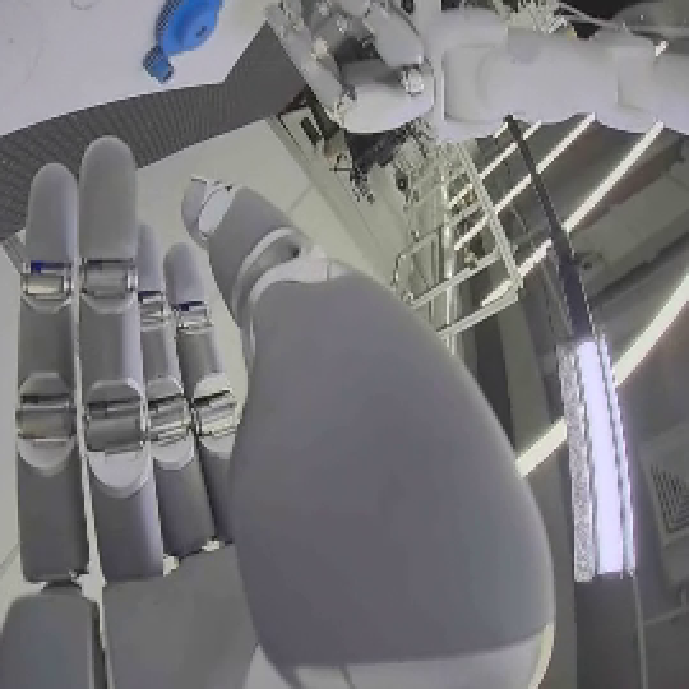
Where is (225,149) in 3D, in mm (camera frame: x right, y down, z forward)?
(-377, -520, 1015)

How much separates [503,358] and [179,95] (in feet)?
9.371

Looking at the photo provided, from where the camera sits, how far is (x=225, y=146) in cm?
101.6

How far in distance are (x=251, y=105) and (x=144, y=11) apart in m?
0.375

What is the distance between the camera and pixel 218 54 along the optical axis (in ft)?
0.930

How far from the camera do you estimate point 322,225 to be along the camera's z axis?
1.262m

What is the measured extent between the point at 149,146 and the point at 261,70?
181 mm

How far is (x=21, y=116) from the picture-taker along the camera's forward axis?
13.3cm

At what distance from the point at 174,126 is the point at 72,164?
0.156 metres

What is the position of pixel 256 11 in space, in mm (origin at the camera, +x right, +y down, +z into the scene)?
(-75, -262, 267)

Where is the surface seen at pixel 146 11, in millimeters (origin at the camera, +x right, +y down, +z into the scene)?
(-123, -180, 160)

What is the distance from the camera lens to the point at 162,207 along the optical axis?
90.0cm

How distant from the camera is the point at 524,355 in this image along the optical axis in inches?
101.85

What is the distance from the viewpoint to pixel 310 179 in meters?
1.232

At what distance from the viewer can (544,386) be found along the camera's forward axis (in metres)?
2.355

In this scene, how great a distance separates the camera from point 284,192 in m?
1.159

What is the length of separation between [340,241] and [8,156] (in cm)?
119.5

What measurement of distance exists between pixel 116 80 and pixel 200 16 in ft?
0.250
